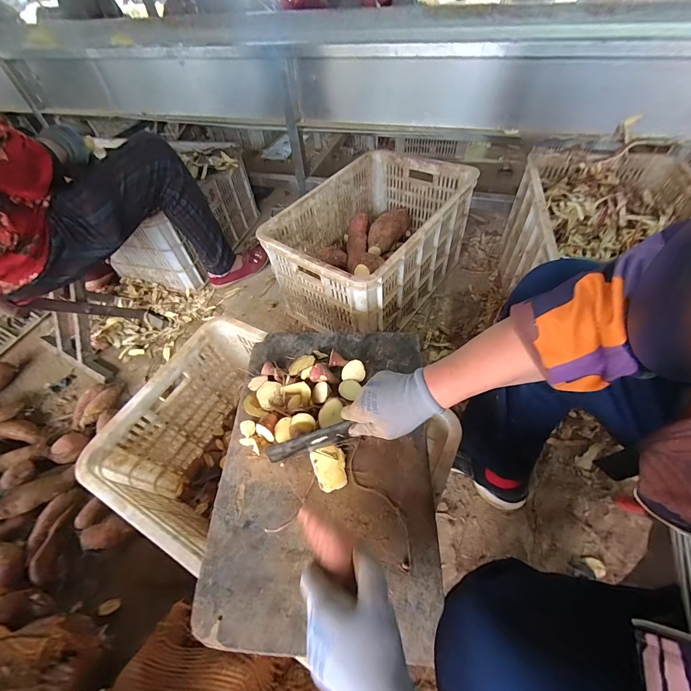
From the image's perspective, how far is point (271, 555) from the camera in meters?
0.399

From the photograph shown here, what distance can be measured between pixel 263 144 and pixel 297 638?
6.720 feet

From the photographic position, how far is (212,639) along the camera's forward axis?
0.361 metres

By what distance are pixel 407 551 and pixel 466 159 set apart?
1696 mm

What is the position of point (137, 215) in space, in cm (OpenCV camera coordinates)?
(-48.9, -30.6, 74.3)

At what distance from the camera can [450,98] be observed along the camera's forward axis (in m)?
0.916

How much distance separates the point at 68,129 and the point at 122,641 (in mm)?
1076

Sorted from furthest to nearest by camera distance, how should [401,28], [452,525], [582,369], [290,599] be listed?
[401,28], [452,525], [290,599], [582,369]

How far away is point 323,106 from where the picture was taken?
106.5cm

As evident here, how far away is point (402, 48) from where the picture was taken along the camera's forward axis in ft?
2.681

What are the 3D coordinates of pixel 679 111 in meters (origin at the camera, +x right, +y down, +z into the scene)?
(0.809, -0.568, 0.767)

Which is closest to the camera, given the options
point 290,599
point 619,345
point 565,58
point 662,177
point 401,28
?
point 619,345

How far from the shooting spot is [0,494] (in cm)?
68.0

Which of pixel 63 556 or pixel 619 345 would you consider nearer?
pixel 619 345

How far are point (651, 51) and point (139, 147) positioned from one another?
114.7 cm

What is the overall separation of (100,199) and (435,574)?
90.6cm

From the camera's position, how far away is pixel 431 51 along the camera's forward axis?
0.803m

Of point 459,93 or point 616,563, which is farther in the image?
point 459,93

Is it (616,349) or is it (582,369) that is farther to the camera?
(582,369)

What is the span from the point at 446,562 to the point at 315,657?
0.445m

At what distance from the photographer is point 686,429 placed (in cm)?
22.2

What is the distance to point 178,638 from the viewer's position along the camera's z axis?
1.451ft

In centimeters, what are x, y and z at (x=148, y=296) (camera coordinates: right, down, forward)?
(-66.2, -16.4, 106.2)
